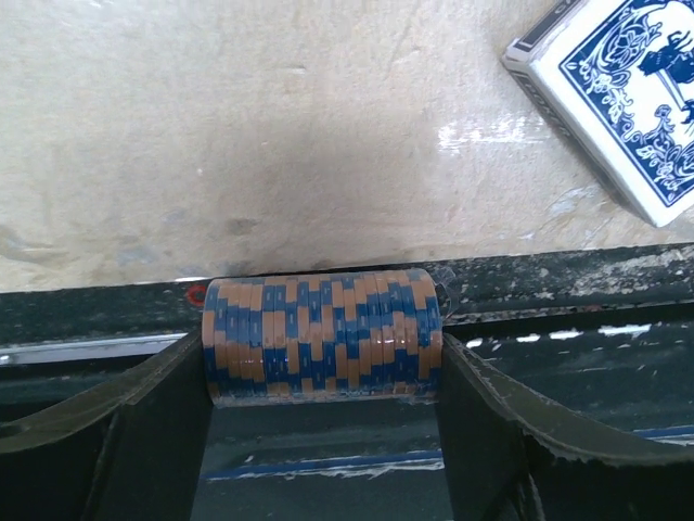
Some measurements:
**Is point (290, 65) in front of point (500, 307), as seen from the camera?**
Yes.

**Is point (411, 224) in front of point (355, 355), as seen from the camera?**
No.

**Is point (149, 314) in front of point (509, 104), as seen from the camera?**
No.

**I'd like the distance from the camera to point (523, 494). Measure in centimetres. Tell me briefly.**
That's 7.0 cm.

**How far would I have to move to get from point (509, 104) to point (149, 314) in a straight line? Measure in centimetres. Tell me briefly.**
The distance is about 13.6 cm.

